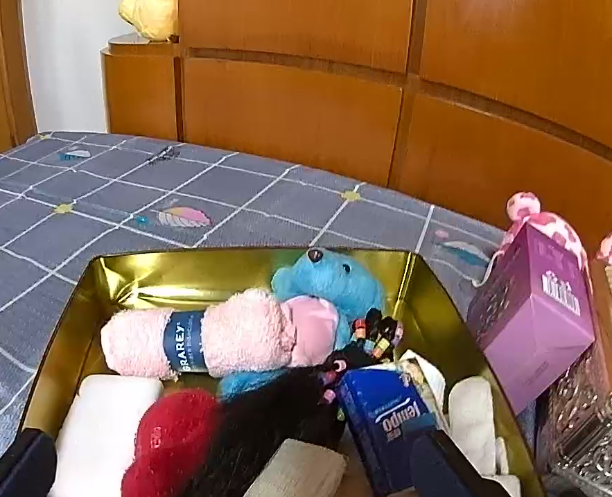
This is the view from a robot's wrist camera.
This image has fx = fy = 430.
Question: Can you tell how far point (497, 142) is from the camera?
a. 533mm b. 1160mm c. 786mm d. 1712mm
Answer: a

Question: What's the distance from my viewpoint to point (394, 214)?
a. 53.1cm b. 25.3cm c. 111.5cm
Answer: a

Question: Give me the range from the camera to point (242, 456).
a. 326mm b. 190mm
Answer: b

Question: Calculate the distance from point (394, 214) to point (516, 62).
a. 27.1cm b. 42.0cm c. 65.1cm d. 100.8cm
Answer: a

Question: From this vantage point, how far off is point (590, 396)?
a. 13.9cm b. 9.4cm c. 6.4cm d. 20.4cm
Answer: d

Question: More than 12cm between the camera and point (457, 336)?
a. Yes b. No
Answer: a

